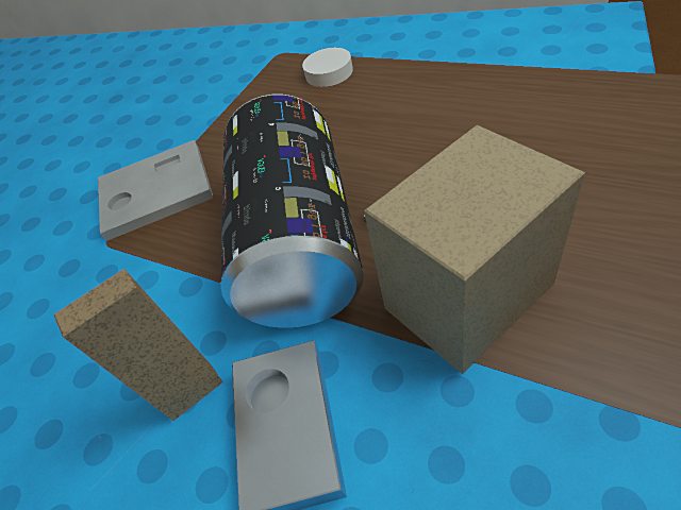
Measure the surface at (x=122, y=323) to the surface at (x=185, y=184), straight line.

17.1 centimetres

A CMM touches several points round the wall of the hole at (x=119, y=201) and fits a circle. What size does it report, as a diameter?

1.7 centimetres

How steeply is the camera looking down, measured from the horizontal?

49 deg

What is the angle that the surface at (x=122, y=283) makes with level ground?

1 deg

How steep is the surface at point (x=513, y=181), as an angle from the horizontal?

0 deg

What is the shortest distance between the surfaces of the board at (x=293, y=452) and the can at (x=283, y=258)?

1.4 centimetres

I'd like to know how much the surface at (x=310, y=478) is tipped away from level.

0 deg

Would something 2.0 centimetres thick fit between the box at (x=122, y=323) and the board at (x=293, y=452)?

no

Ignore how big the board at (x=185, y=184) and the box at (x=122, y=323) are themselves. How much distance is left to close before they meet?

12.7 centimetres

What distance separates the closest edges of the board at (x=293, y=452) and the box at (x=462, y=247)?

4.0 centimetres

